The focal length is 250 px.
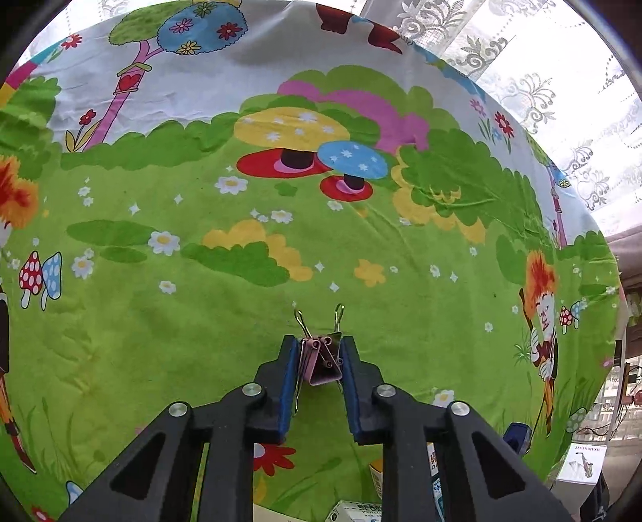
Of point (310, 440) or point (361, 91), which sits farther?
point (361, 91)

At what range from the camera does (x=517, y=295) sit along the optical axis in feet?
0.629

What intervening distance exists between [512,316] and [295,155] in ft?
0.790

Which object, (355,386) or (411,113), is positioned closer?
(355,386)

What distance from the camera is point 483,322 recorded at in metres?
0.169

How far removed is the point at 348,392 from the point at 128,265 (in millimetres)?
134

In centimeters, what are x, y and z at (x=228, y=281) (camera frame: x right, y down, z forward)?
(-4.7, 0.2, 12.8)

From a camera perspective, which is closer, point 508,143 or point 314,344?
point 314,344

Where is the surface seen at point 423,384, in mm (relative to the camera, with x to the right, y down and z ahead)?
(71, 71, 143)

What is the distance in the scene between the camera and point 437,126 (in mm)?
195

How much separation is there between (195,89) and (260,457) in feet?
0.906

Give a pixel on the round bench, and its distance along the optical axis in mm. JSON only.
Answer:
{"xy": [200, 321], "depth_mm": 119}

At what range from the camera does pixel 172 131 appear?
0.139m

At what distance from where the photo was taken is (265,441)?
66 millimetres

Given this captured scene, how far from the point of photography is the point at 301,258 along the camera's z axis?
0.466ft

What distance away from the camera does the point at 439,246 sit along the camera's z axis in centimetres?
17.2

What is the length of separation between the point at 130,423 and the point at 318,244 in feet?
0.518

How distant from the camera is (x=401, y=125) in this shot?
188mm
